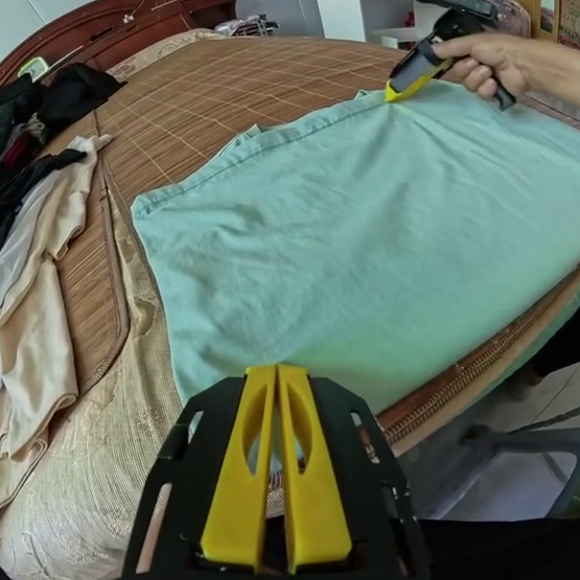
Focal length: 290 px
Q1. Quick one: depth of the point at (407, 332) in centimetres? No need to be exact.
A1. 23 cm

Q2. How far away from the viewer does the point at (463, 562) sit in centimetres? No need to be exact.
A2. 14 cm

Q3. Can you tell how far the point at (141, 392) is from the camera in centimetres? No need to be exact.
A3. 26 cm

